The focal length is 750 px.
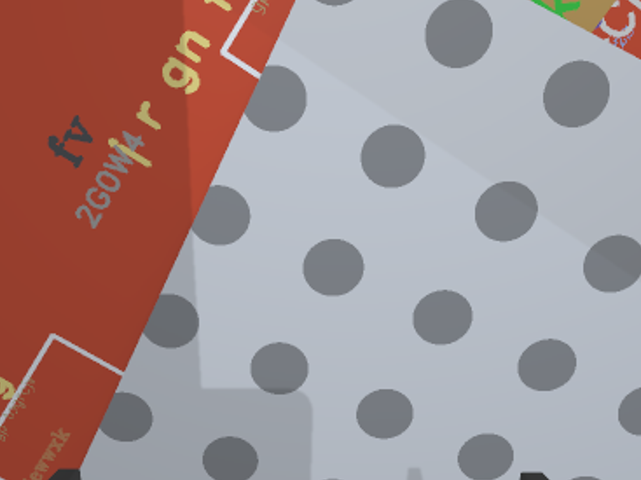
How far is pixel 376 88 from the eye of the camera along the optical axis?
24.0 centimetres

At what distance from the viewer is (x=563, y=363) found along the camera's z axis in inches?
10.76

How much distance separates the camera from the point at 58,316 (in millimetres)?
261

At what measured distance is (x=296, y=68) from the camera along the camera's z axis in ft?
0.78

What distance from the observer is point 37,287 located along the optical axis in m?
0.26

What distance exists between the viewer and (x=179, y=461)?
0.28 m

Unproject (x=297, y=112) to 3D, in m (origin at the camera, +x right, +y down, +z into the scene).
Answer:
(-0.007, -0.041, 0.241)

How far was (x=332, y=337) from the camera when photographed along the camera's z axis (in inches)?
10.49

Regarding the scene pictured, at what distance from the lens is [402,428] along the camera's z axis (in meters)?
0.28

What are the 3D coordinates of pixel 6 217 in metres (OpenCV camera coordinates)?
(-0.106, -0.008, 0.249)

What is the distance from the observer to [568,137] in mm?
248

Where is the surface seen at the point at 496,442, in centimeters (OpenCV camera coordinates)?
(6.5, 7.5, 28.3)
